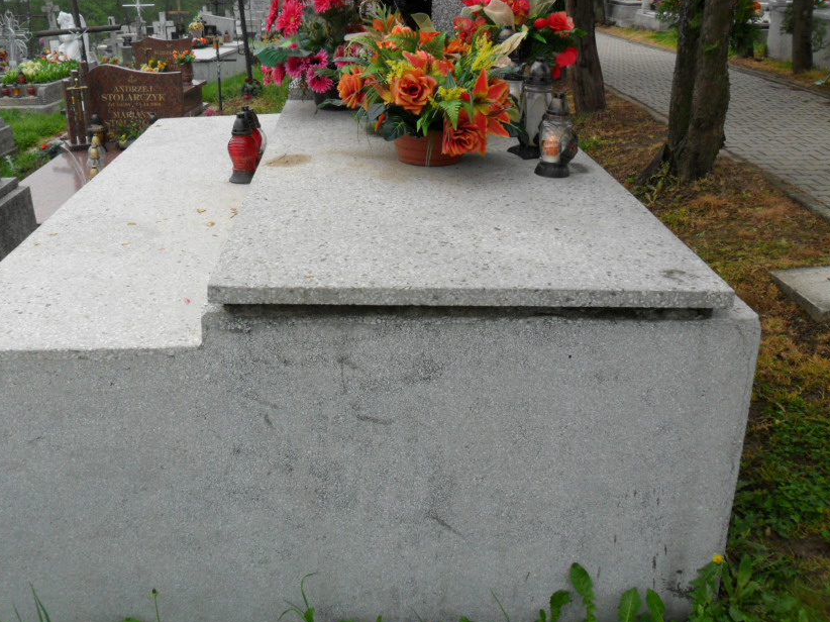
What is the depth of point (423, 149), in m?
2.503
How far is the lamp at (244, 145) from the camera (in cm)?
278.6
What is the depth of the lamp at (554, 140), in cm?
239.4
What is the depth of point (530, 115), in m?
2.507
